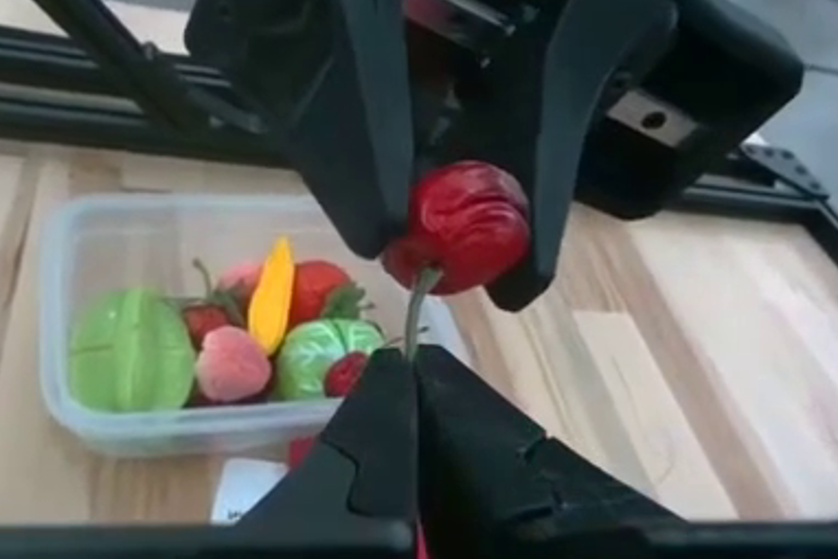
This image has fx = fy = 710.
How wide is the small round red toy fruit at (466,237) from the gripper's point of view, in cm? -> approx. 2.0 cm
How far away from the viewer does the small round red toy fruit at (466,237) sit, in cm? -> approx. 11.4 cm
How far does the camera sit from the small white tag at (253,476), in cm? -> approx. 29.9 cm
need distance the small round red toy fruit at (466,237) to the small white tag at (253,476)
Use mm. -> approx. 217 mm
